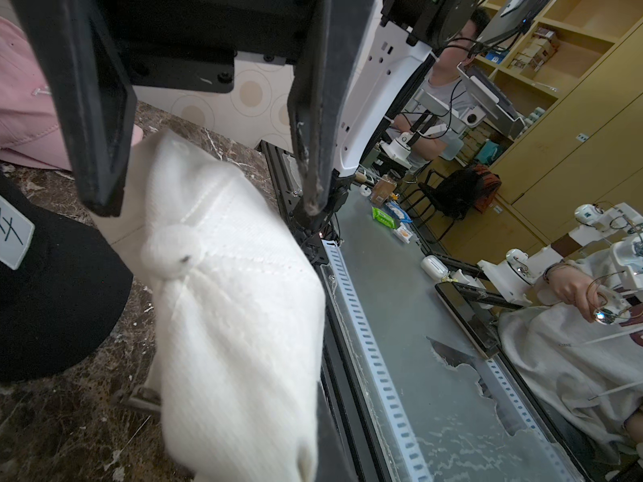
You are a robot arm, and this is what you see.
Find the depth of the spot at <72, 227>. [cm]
~26.5 centimetres
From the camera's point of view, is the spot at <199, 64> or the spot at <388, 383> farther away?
the spot at <388, 383>
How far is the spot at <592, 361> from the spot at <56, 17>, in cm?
~108.5 centimetres
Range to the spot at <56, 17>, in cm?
~6.7 centimetres
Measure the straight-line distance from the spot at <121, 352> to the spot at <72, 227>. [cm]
~14.1 centimetres
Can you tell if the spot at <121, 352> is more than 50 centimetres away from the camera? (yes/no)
no
